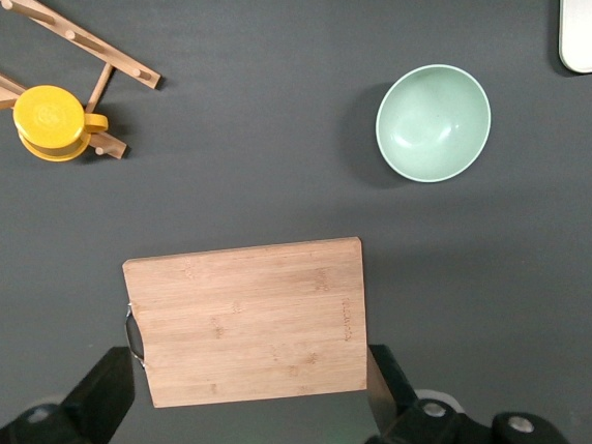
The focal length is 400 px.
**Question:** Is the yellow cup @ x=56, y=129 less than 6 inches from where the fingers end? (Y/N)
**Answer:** N

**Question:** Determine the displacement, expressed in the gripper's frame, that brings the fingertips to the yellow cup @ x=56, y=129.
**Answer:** 8.7 inches to the left, 5.3 inches up, 10.5 inches forward

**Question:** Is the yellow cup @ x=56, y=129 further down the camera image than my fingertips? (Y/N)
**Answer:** N

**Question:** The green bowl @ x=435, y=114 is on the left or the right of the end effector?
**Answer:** right

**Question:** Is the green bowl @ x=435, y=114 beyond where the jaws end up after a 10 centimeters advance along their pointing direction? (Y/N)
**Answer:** Y

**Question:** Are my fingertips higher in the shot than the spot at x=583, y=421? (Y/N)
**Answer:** Y

